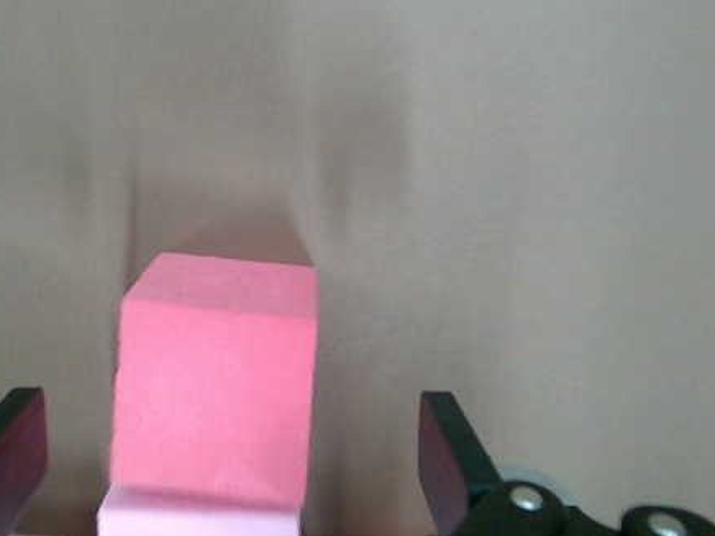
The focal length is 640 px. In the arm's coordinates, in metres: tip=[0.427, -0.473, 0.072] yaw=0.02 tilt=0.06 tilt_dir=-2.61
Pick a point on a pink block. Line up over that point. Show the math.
Pink block: pixel (214, 381)
Going straight down, the gripper lands at: (238, 400)
Error right in the picture ~ -0.007 m
Error up in the picture ~ 0.006 m
Picture right, in the arm's axes = (cos(yaw), sin(yaw)) = (cos(0.02), sin(0.02)) = (1.000, 0.020)
Picture up, in the arm's axes = (-sin(yaw), cos(yaw)) = (-0.020, 1.000)
Move = error right * picture right + error up * picture up = -0.007 * (1.000, 0.020) + 0.006 * (-0.020, 1.000) = (-0.007, 0.006) m
New position = tip + move = (0.427, -0.473) + (-0.007, 0.006) = (0.420, -0.467) m
Length of the move = sqrt((-0.007)**2 + 0.006**2) = 0.009 m
Lined up before the move (within 0.02 m)? 0.009 < 0.02, so yes
